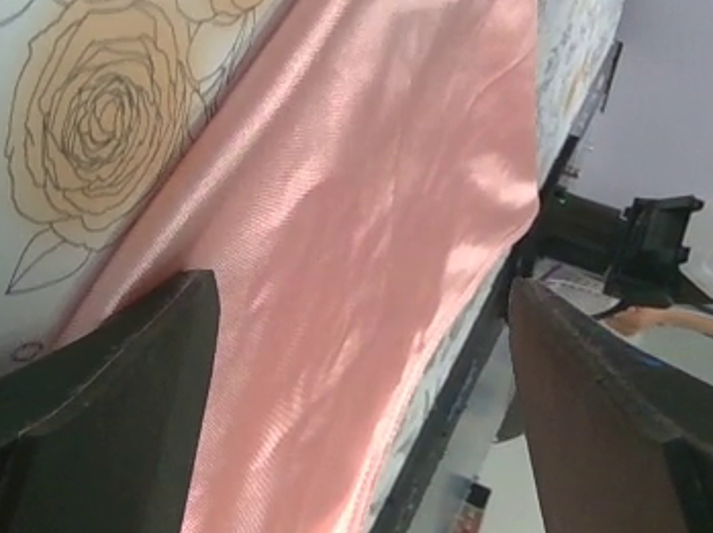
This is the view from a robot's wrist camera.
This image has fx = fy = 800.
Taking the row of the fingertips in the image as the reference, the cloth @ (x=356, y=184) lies above it.
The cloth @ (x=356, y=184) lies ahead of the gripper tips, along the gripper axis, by 2.4 inches.
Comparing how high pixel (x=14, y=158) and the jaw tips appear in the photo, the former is higher.
